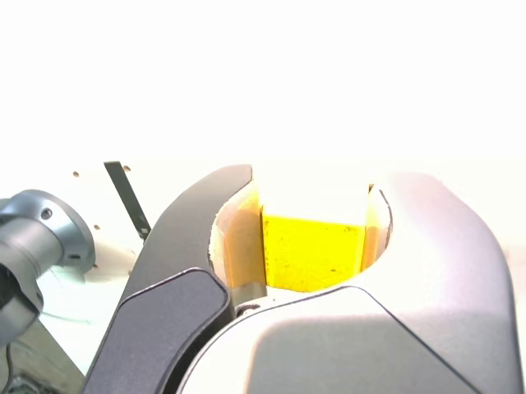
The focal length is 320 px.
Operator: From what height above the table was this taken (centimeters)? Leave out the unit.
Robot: 22.7
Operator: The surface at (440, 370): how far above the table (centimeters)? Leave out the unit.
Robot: 19.4
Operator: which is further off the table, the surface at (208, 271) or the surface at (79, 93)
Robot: surface at (208, 271)
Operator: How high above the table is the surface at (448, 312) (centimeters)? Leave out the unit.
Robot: 18.4
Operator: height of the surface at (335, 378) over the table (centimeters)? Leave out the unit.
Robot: 19.8
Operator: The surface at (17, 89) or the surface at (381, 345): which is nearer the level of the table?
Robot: surface at (17, 89)
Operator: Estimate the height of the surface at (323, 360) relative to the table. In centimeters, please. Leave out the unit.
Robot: 19.6
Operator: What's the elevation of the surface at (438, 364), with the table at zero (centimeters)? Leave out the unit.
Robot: 19.3
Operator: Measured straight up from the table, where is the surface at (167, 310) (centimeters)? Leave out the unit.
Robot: 19.0
